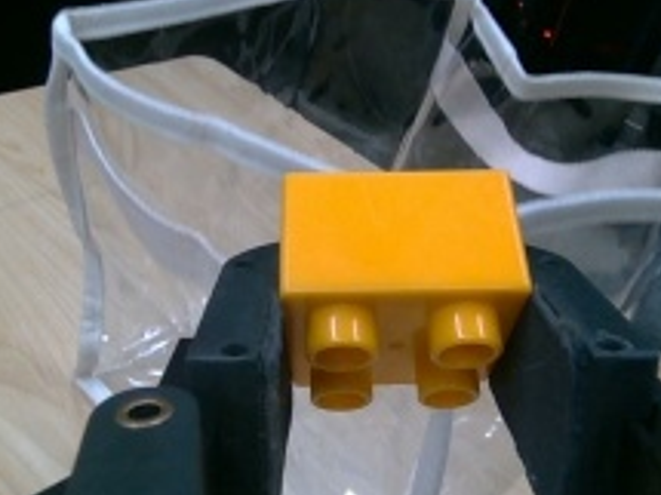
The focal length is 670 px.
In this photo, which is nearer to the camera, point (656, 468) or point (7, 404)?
point (656, 468)

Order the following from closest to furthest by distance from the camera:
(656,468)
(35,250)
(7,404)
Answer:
1. (656,468)
2. (7,404)
3. (35,250)

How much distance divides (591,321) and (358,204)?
3.4 centimetres

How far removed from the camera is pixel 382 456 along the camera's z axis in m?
0.365

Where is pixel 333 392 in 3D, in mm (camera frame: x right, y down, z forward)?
(0, 20, 94)

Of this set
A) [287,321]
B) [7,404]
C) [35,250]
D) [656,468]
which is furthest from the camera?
[35,250]

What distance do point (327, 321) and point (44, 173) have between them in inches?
18.92

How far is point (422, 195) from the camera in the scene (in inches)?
3.70

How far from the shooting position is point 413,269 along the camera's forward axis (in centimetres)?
8.7

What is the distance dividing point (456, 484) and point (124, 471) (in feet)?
1.088

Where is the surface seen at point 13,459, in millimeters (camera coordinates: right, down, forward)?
(-155, 104, 328)

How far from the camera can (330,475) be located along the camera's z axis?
35.1cm

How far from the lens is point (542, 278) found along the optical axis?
3.53 inches

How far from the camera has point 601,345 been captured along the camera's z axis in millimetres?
73

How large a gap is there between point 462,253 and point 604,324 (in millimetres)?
20

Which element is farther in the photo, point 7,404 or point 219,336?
point 7,404

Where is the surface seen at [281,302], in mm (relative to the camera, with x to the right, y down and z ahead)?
(-6, 7, 87)

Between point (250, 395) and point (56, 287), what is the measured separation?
0.387 metres

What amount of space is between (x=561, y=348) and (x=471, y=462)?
320 mm

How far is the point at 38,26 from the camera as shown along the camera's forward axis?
1.403m

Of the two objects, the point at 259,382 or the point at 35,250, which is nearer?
the point at 259,382

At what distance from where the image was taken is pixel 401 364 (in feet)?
0.320

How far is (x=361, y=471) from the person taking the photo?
13.97 inches
